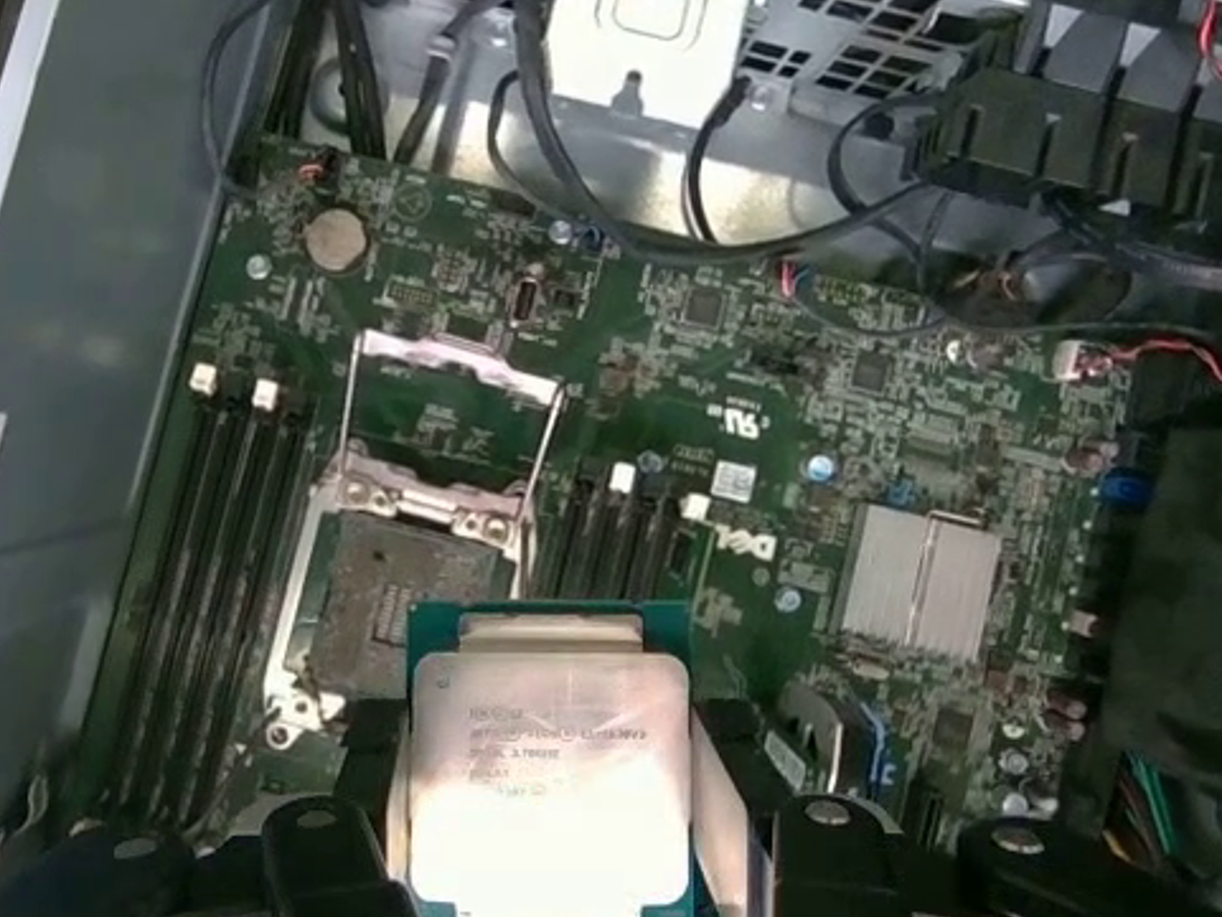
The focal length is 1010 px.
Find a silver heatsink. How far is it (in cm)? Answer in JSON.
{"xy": [920, 577], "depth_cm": 31.6}
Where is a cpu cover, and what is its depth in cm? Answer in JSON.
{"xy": [428, 354], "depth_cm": 33.2}
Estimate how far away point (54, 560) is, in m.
0.28
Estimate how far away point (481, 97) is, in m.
0.35
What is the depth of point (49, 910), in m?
0.10
